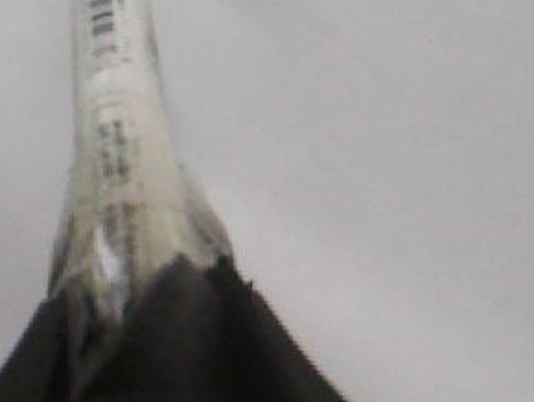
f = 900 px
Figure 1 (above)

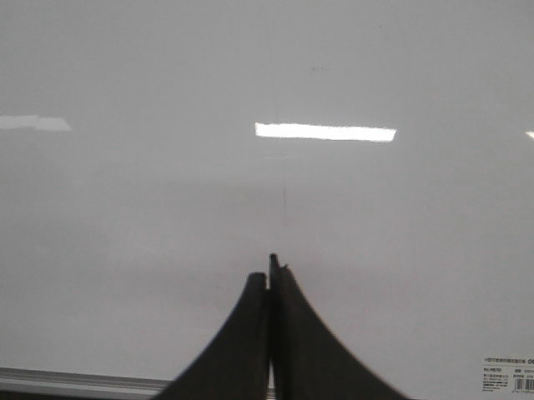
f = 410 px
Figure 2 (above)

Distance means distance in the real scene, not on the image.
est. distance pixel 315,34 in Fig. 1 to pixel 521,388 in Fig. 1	103 mm
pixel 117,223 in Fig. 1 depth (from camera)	119 mm
